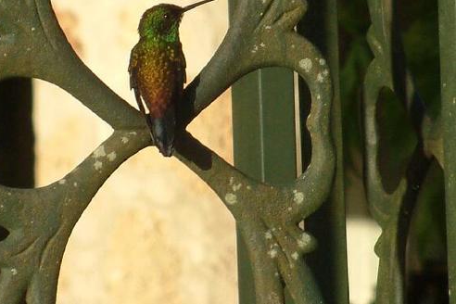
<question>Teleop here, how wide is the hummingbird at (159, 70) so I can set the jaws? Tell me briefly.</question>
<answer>2.7 centimeters</answer>
